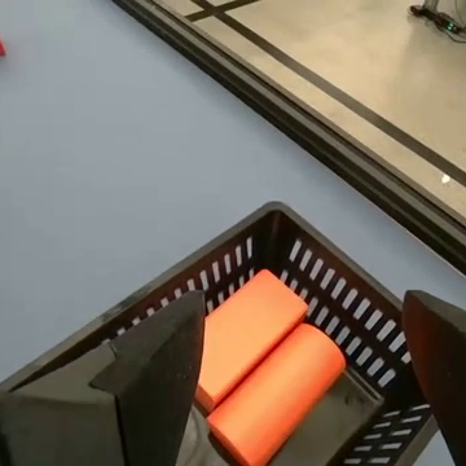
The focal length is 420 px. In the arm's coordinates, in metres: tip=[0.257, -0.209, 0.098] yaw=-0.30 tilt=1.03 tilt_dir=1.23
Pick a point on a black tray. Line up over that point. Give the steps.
Black tray: at (275, 350)
Spot straight below the gripper: (273, 400)
Offset right in the picture ≈ 0.001 m
Offset up in the picture ≈ 0.022 m
Picture right, in the arm's axes = (cos(yaw), sin(yaw)) = (cos(-0.30), sin(-0.30)) = (0.955, -0.296)
Picture up, in the arm's axes = (-sin(yaw), cos(yaw)) = (0.296, 0.955)
Move = offset right × picture right + offset up × picture up = 0.001 × (0.955, -0.296) + 0.022 × (0.296, 0.955) = (0.007, 0.021) m
New position = tip + move = (0.257, -0.209) + (0.007, 0.021) = (0.264, -0.188) m
Distance to move = √(0.007² + 0.021²) = 0.022 m
Lined up to begin with (within 0.02 m)? 0.022 ≥ 0.02, so no
